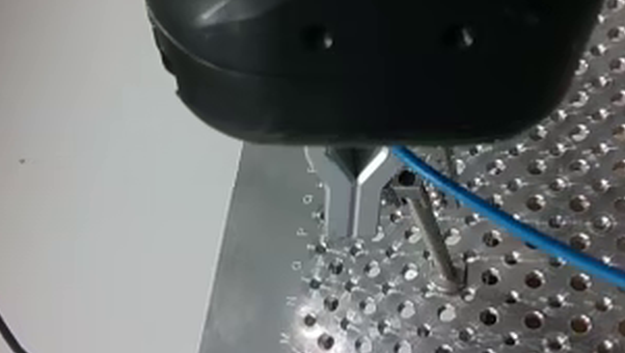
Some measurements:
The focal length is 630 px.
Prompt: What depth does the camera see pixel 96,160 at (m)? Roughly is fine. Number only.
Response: 1.4

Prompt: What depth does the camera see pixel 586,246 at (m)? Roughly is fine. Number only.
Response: 0.3

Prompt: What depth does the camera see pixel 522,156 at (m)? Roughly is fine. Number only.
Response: 0.3

